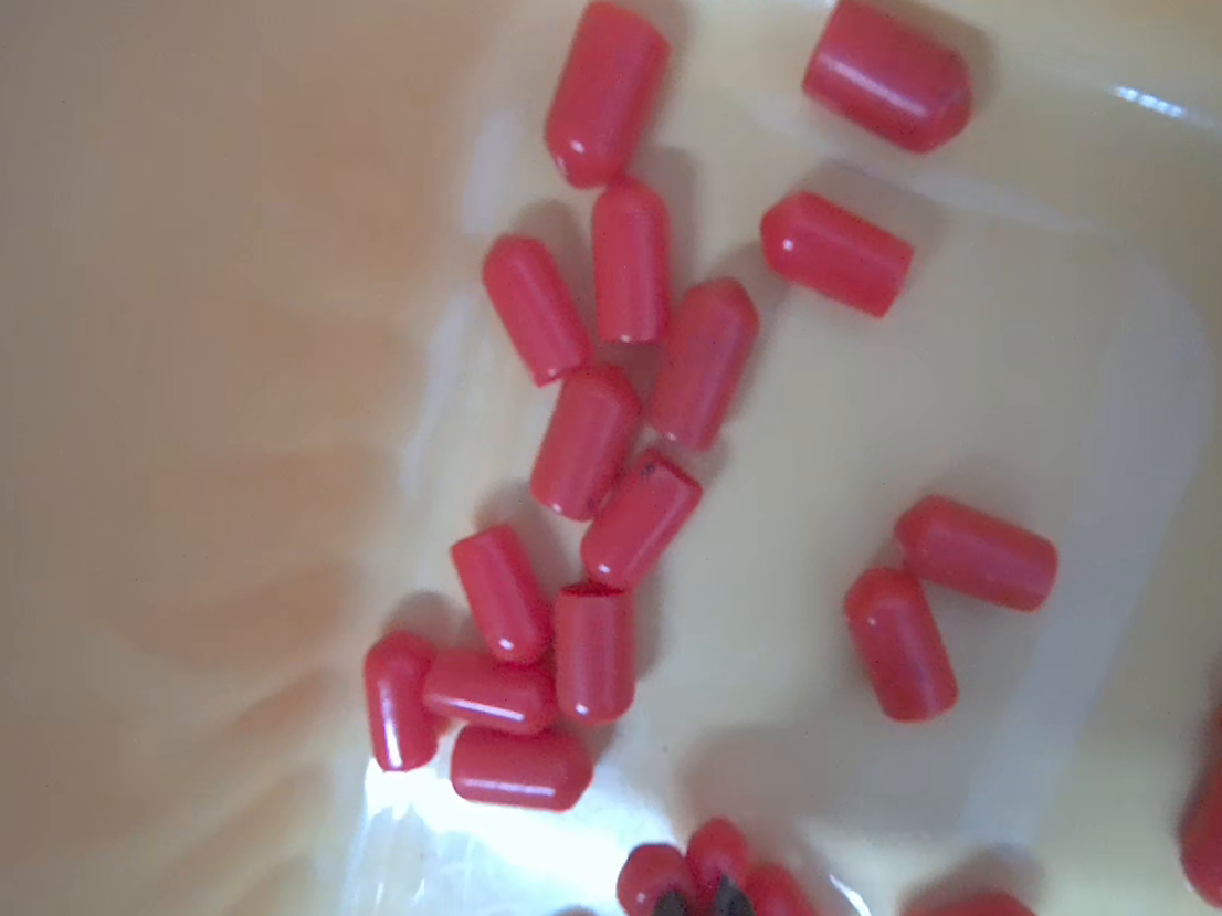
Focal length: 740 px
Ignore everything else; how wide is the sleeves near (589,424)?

Roughly 1.1 cm.

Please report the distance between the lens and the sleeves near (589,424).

Somewhere near 9.7 cm.

